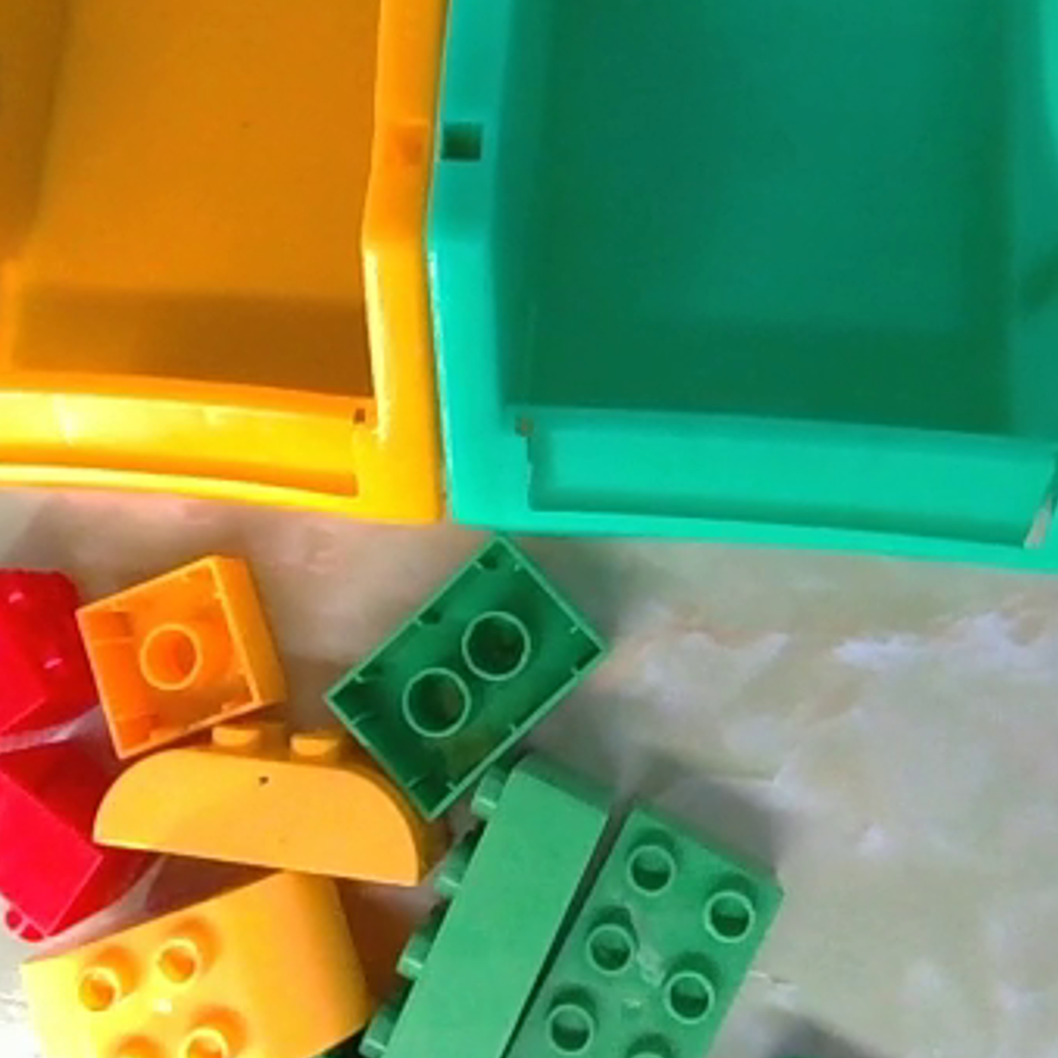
- In terms of the image's left and right, which way does the orange bin at (98, 404) go to reach the green brick at (466, 678)?
= right
- Check this for me: is the orange brick at (182, 653) narrower than 0.8 inches? Answer yes or no.
= no
- relative to the green bin at (816, 475), is the green brick at (466, 678) down or up in the photo
= down
- which way does the orange brick at (182, 653) need to move to get to the green brick at (466, 678)? left or right?
= right
- What horizontal direction, left or right, takes the green brick at (466, 678) to the green bin at (816, 475) in this picture?
= right
